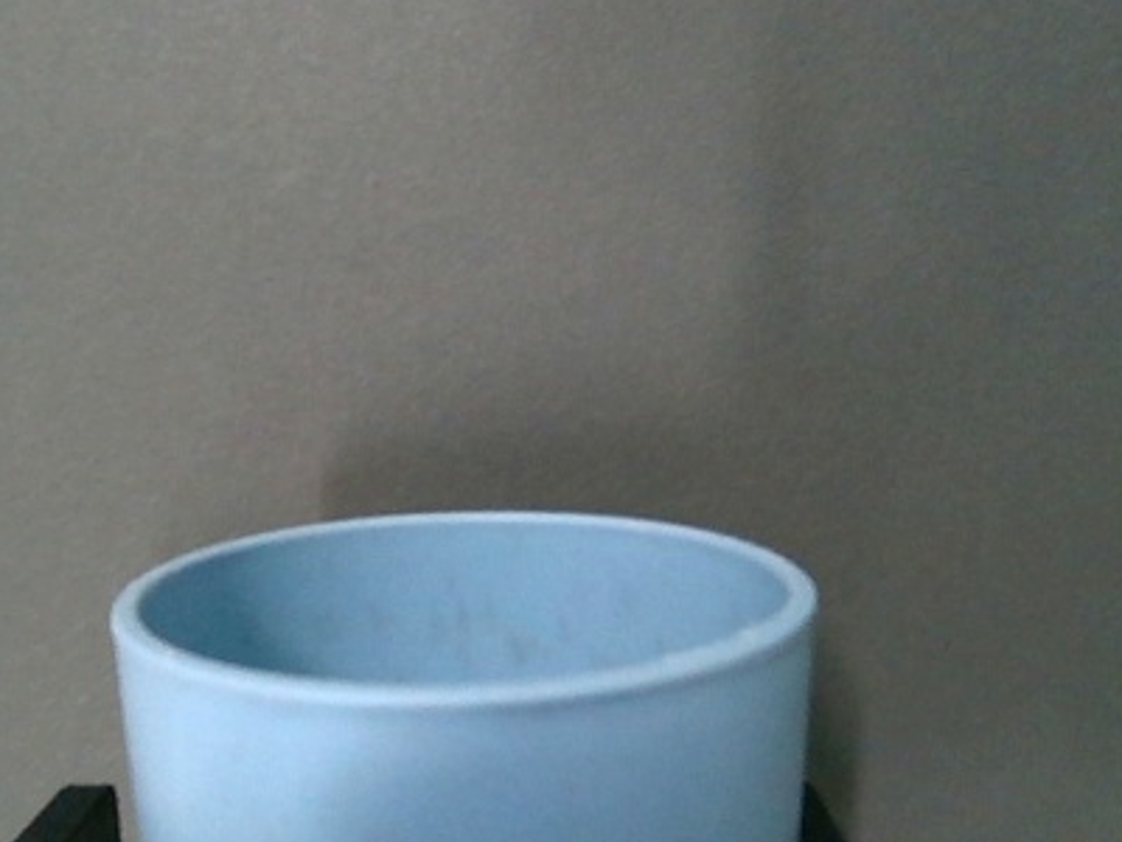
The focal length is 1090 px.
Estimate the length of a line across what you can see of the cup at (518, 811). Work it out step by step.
Real span: about 7.3 cm
Edge pixels: (136, 811), (798, 811)
Span in pixels = 798 - 136 = 662 px
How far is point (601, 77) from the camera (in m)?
0.165
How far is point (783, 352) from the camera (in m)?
0.162
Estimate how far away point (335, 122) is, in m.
0.168
